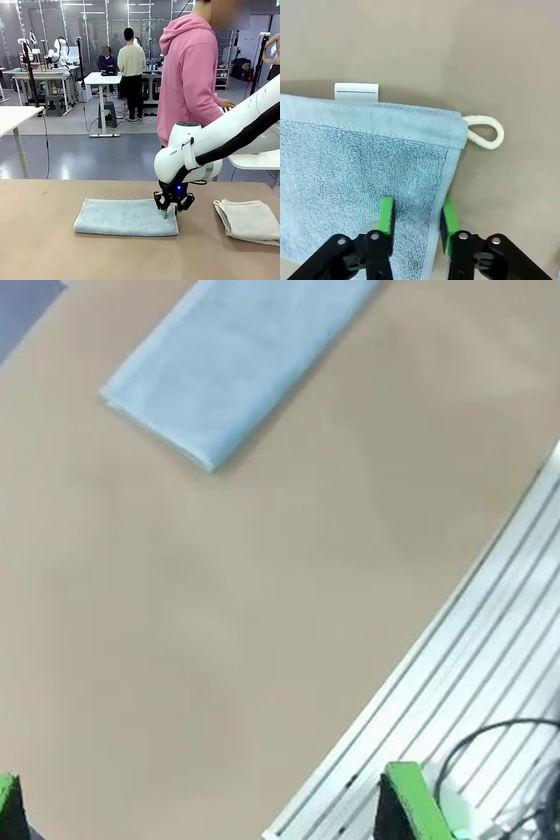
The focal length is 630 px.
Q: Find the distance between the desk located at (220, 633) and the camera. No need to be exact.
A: 65 cm
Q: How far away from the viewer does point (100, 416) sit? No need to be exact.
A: 70 cm
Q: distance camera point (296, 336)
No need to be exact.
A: 70 cm
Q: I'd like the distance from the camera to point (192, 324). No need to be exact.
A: 71 cm
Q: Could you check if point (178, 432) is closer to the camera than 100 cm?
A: yes
